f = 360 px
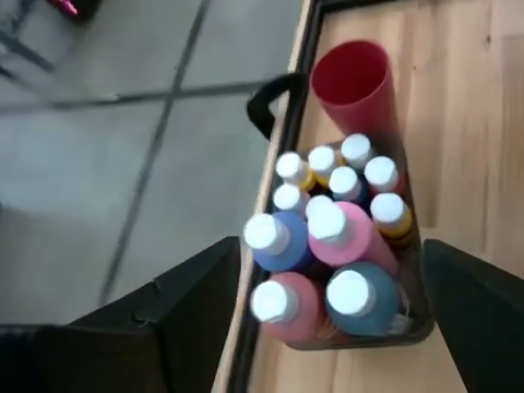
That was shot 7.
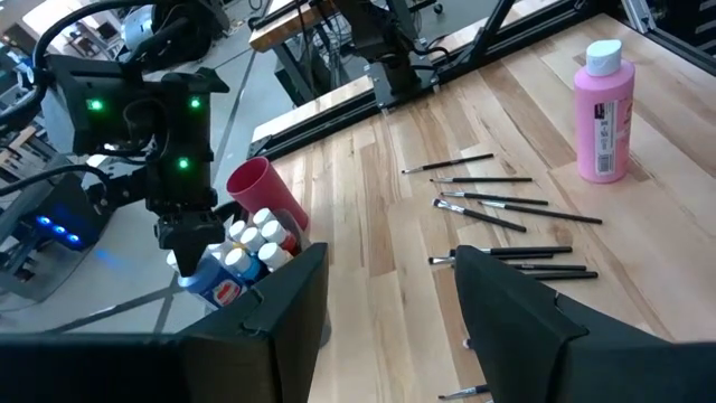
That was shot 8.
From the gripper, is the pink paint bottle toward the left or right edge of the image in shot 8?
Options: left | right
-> right
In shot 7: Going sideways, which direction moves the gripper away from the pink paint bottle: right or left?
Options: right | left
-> left
